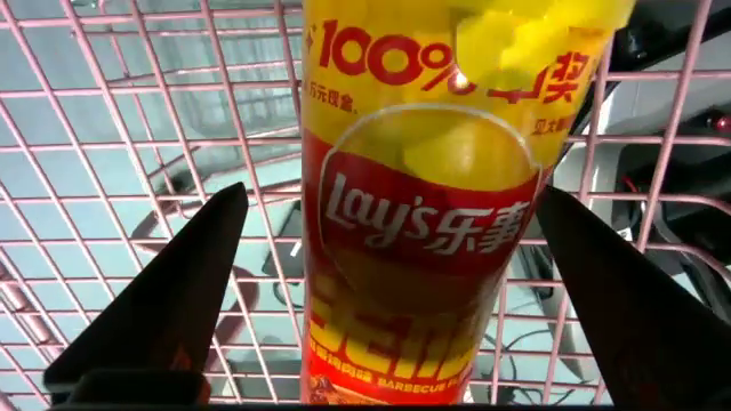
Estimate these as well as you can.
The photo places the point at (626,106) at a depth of 485 millimeters.
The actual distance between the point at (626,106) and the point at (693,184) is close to 196 millimeters.
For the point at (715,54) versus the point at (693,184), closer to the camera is the point at (715,54).
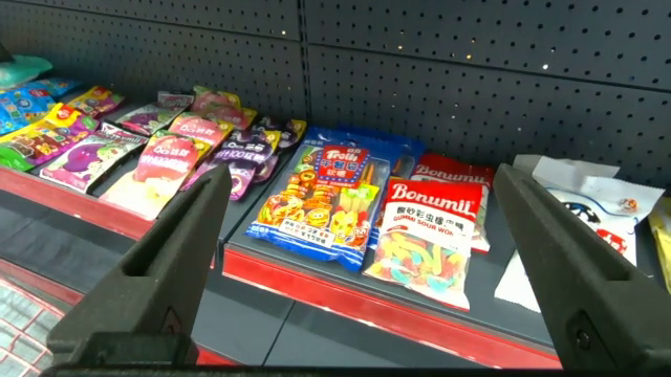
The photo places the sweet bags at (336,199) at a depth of 473 millimeters.
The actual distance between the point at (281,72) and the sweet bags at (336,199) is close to 273 millimeters.
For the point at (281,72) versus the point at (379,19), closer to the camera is the point at (379,19).
